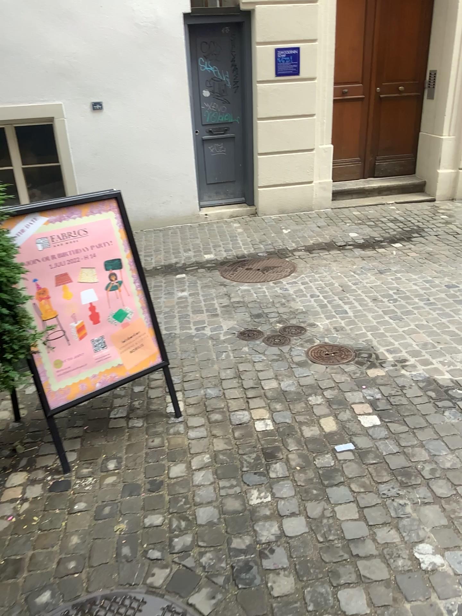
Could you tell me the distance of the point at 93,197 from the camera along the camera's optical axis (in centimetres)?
237

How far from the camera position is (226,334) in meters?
3.46

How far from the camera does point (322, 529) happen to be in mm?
1870

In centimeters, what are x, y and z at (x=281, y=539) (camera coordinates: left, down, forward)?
(-19, 86, 185)

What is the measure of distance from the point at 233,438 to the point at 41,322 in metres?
1.02

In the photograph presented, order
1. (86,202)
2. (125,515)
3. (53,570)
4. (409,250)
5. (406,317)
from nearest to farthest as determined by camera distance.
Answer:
(53,570)
(125,515)
(86,202)
(406,317)
(409,250)

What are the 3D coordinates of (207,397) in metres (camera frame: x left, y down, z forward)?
(0.12, 0.51, 2.75)

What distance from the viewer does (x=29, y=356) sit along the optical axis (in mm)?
2031

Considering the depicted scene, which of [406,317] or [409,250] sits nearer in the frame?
[406,317]

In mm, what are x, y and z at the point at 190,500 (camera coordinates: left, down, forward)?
(160, 798, 2053)

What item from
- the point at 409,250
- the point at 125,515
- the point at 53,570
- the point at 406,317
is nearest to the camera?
the point at 53,570

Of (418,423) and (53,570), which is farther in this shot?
(418,423)

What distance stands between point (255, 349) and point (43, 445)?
1.36 metres

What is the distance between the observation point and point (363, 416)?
2.49 meters

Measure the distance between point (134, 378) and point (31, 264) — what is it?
0.71 metres

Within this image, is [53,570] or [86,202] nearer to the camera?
[53,570]

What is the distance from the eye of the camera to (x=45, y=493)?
7.04 feet

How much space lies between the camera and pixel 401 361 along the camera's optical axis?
2.96 m

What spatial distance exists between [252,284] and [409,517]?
2688 mm

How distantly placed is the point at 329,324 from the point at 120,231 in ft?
5.50

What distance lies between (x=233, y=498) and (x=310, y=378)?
99cm

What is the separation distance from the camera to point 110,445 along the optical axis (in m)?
2.42

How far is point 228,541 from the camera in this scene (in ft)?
6.07
